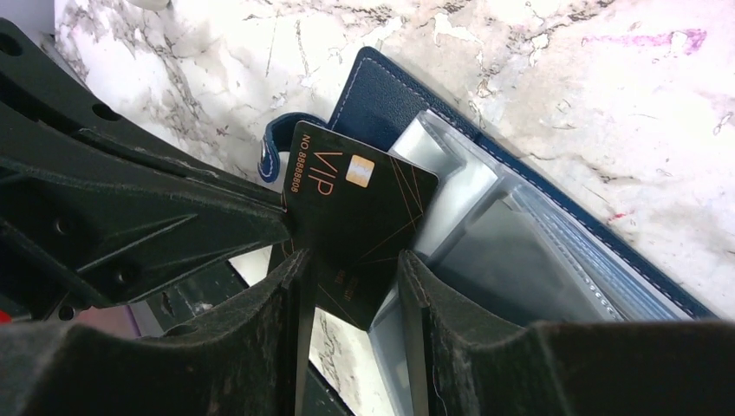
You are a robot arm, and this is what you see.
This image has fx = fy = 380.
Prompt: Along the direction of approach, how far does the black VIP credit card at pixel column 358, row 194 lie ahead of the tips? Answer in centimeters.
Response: 1.3 centimeters

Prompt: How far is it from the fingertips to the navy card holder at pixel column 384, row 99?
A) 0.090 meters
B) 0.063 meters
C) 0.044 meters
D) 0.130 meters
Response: B

